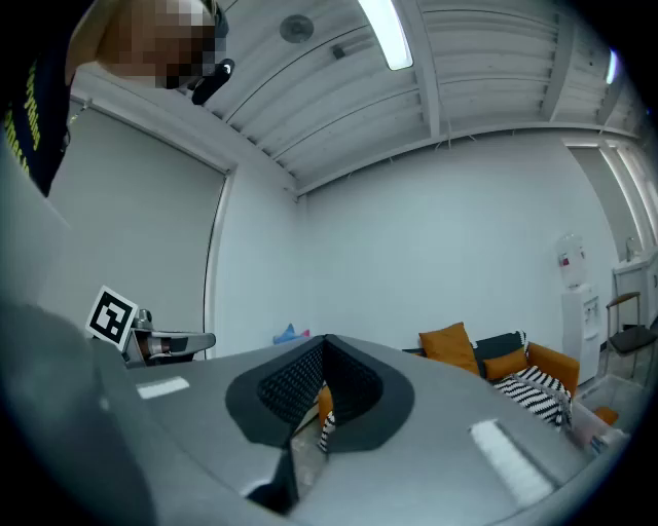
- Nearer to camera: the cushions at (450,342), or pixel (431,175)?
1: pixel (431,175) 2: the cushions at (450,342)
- 2
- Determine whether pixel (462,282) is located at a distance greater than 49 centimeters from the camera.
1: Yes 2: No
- 1
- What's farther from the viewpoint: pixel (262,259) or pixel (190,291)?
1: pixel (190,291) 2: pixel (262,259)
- 2
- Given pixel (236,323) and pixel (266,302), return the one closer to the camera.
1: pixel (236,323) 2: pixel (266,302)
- 1
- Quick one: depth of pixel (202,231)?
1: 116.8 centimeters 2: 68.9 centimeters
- 1
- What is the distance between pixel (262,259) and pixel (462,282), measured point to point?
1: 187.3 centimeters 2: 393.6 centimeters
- 1
